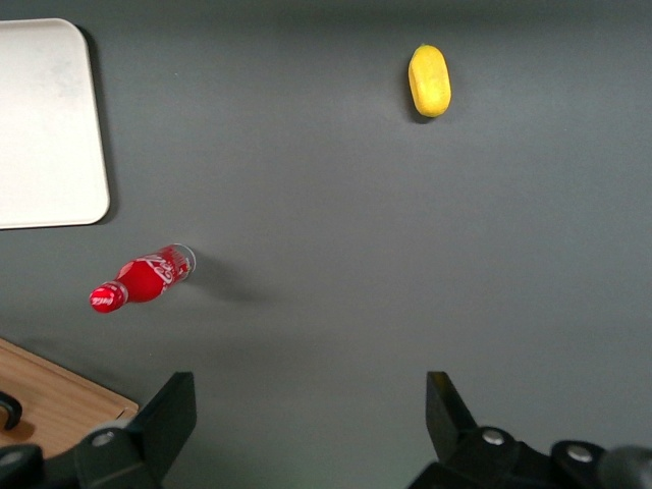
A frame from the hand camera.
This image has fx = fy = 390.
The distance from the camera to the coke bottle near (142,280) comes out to 0.431 m.
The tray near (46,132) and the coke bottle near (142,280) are 0.277 m apart.
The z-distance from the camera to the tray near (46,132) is 0.526 m.
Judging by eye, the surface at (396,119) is 0.526 m from the camera.
